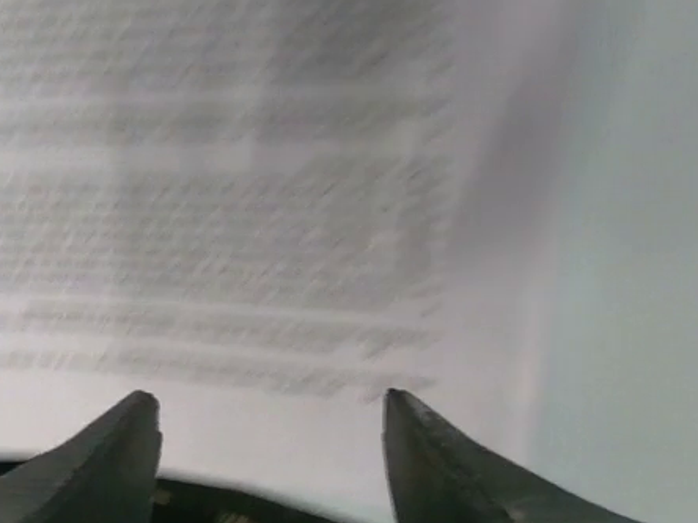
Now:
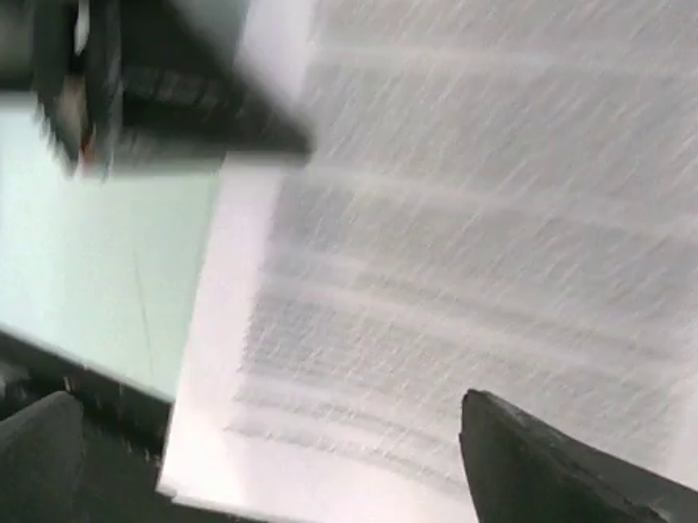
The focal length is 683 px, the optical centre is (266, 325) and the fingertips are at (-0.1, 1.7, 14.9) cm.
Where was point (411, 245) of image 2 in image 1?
[43, 62]
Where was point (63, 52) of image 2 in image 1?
out of view
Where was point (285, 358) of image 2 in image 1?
out of view
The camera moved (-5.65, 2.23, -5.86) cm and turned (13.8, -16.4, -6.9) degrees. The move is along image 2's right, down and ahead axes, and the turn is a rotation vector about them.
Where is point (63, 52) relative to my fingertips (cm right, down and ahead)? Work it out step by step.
Match in image 1: out of view, so can't triangulate
Estimated depth: about 22.4 cm
Right of the camera = (x - centre x) * depth / focal length = (63 - 266) * 22.4 / 683 = -6.7 cm
Down from the camera = (y - centre y) * depth / focal length = (52 - 325) * 22.4 / 683 = -9.0 cm
From the fingertips = (right, down, depth) - fingertips = (-6.7, -9.0, 22.4) - (-0.1, 1.7, 14.9) = (-6.6, -10.7, 7.5) cm
Would closing now pinch that exact spot? no
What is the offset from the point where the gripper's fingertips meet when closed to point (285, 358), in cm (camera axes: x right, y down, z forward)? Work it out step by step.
Match in image 1: out of view, so can't triangulate
Estimated depth: about 30.2 cm
Right of the camera = (x - centre x) * depth / focal length = (285 - 266) * 30.2 / 683 = 0.8 cm
Down from the camera = (y - centre y) * depth / focal length = (358 - 325) * 30.2 / 683 = 1.5 cm
From the fingertips = (right, down, depth) - fingertips = (0.8, 1.5, 30.2) - (-0.1, 1.7, 14.9) = (0.9, -0.2, 15.3) cm
Would closing now pinch that exact spot? no
